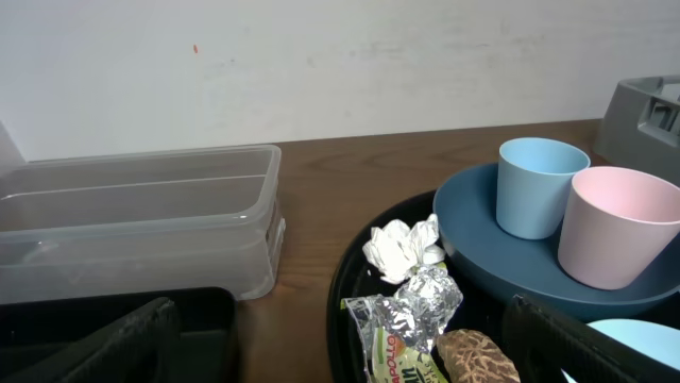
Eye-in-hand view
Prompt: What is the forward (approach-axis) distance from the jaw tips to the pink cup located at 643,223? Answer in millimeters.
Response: 128mm

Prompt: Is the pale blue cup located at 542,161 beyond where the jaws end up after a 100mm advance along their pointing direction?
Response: Yep

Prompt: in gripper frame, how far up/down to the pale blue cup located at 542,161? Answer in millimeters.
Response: Down 51mm

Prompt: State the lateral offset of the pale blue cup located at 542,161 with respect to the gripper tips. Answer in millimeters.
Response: Right 200mm

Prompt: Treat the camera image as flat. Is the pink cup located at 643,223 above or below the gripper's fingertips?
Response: Above

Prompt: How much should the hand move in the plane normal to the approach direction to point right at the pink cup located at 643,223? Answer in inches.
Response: Right 8.0in and down 1.9in

